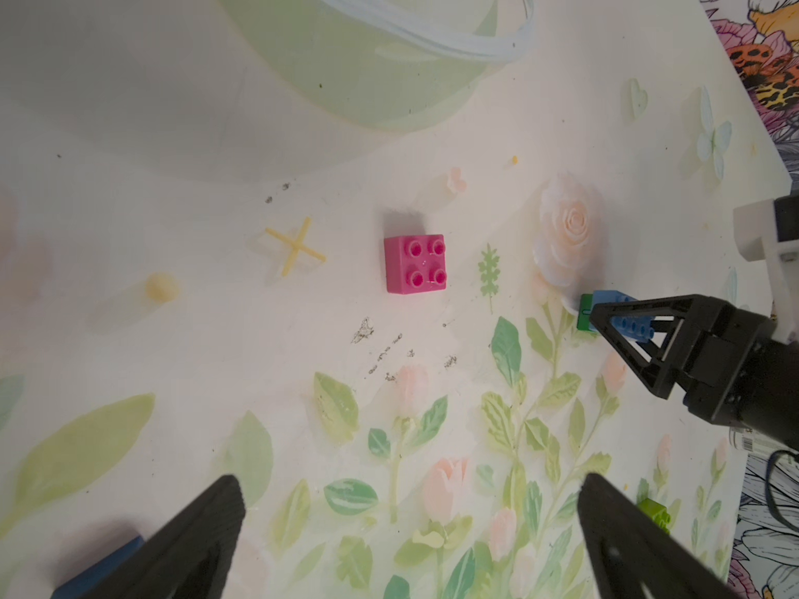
[request] Do you know how wide the pink cube-like studded brick is? Reply in plain English.
[reply] Somewhere near 3.5 centimetres.
[request] At what distance from the camera does the pink cube-like studded brick appear? Reply in plain English.
[reply] I'd estimate 20.1 centimetres.
